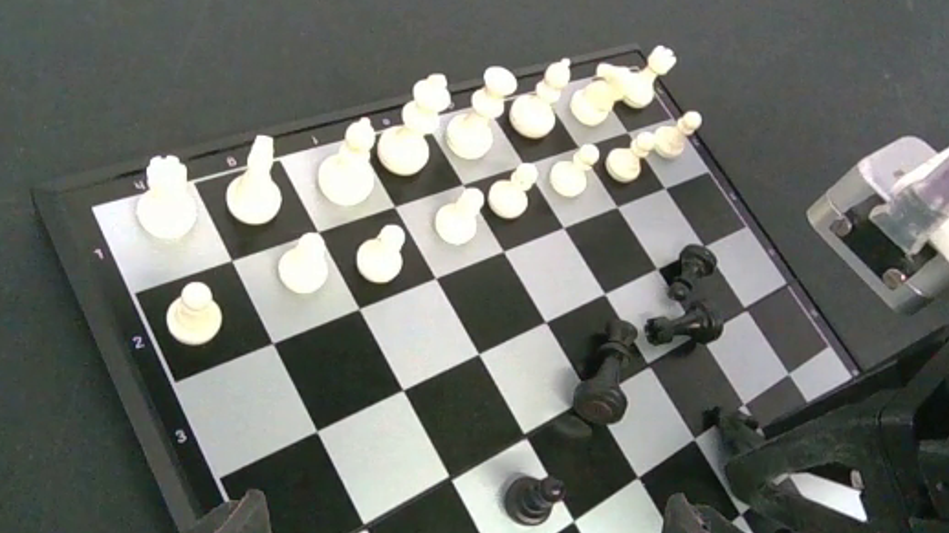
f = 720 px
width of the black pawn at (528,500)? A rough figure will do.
My estimate is 2cm.
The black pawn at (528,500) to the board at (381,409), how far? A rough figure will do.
Around 6cm, point to point.
